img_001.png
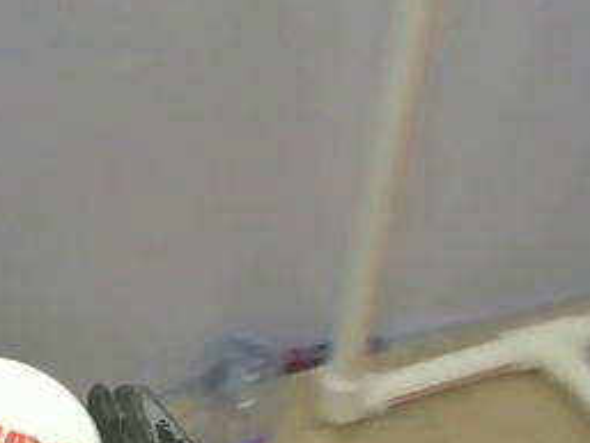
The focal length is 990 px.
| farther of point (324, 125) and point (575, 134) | point (575, 134) |
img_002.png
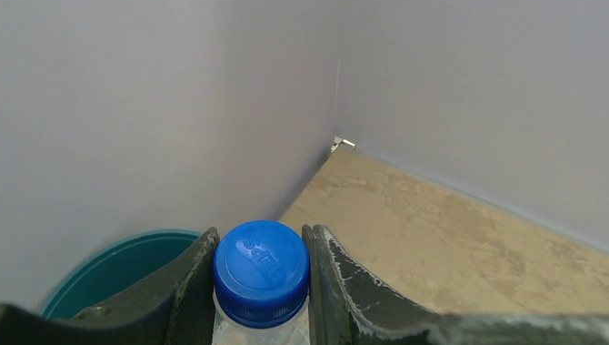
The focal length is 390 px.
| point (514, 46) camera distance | 627mm |
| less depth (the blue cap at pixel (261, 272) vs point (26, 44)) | the blue cap at pixel (261, 272) |
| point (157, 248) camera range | 487mm |
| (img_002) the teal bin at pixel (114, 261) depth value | 466mm |
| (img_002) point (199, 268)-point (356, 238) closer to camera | point (199, 268) |
